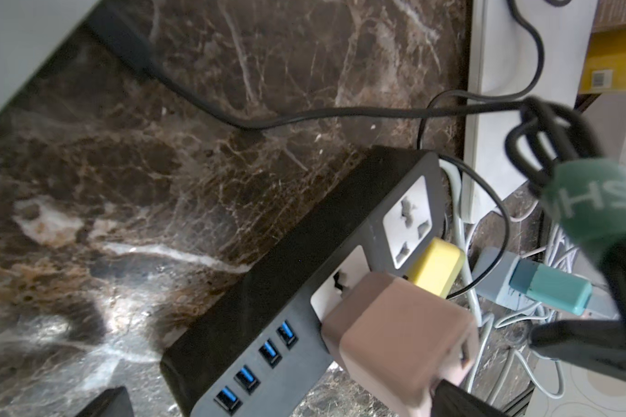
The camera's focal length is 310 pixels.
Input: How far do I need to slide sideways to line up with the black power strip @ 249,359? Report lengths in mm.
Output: Left 10 millimetres
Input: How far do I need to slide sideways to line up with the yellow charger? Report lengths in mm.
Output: Right 96 millimetres
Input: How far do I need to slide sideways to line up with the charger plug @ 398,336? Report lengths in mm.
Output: Right 44 millimetres
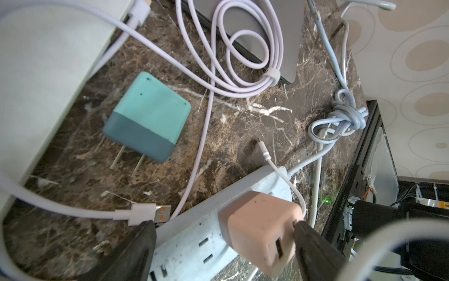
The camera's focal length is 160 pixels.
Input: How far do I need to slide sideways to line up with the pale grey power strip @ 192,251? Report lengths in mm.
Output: Left 21 millimetres
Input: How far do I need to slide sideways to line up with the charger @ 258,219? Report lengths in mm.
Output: Right 23 millimetres
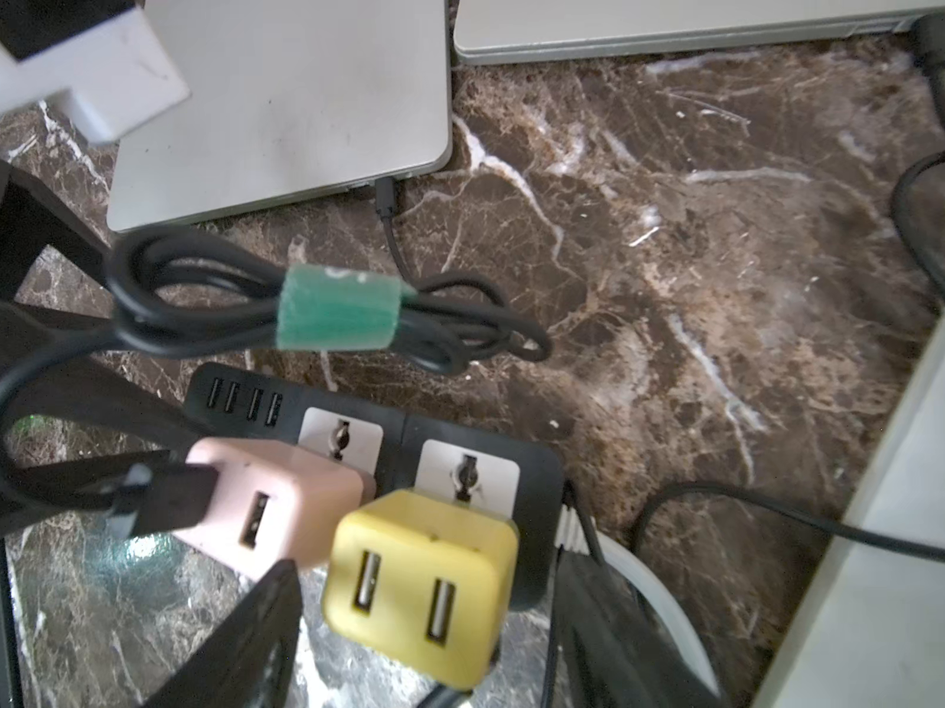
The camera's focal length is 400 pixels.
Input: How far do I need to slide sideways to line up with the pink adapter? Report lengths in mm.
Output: Left 37 millimetres
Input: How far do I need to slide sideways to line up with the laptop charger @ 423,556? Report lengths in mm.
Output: Left 2 millimetres
